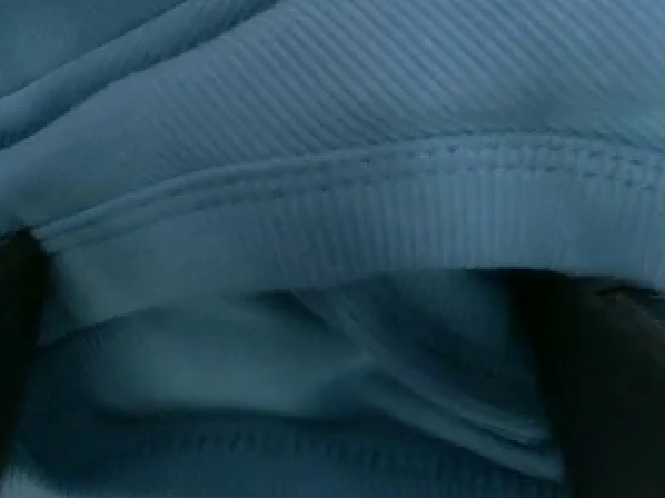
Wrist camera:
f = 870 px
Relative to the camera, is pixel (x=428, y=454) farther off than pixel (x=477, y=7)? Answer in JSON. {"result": true}
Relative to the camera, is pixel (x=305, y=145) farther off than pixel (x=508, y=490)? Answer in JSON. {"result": false}
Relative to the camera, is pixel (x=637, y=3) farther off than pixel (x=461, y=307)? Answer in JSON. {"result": false}
